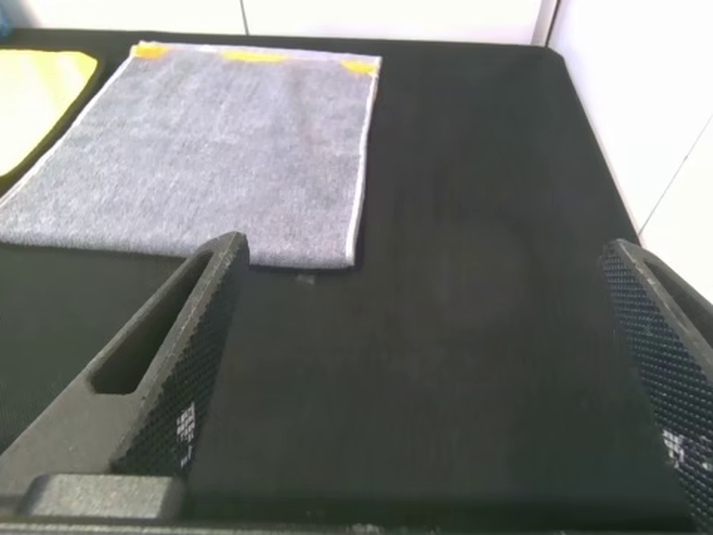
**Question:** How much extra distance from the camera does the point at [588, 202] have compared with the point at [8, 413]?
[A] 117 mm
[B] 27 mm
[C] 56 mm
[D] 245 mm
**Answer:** [A] 117 mm

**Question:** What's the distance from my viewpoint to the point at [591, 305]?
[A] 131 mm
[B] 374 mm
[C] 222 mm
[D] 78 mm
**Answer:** [B] 374 mm

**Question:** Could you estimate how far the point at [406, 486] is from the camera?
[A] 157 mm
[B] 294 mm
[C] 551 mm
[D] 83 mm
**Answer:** [B] 294 mm

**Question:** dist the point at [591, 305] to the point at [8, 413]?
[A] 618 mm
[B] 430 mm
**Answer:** [B] 430 mm

